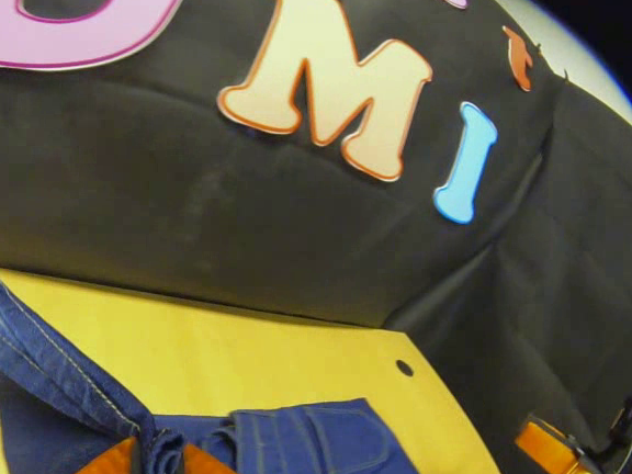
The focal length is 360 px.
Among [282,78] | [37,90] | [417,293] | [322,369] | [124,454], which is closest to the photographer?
[124,454]

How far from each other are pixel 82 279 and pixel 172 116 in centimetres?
30.0

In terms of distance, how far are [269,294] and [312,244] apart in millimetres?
128

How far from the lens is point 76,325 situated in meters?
0.355

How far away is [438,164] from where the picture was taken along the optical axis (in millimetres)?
625

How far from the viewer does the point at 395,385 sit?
64.6 cm

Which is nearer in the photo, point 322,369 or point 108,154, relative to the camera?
point 108,154

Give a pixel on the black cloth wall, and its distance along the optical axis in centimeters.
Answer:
(123,175), 37.4 centimeters

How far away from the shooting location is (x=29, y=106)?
0.269 m

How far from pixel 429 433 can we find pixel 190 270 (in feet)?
1.815

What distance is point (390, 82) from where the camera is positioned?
491 mm

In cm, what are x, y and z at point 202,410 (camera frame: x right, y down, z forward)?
(-11.9, 22.9, 34.6)

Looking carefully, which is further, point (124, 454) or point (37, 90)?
point (37, 90)

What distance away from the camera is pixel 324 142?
19.21 inches

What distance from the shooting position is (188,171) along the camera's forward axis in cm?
41.5

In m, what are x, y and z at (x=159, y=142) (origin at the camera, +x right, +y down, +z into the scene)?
(-0.172, -0.134, 0.375)

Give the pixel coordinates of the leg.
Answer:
(14,329)

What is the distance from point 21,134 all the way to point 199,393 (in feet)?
1.373

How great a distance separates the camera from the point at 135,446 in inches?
3.85
